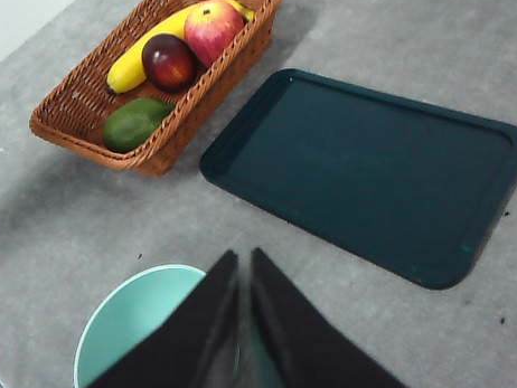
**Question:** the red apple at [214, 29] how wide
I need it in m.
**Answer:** ~0.067 metres.

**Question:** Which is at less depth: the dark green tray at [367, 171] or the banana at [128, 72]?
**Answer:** The dark green tray.

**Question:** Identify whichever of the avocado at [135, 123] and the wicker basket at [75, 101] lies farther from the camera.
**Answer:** The wicker basket.

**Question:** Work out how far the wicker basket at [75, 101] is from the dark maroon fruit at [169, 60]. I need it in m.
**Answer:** ~0.129 metres.

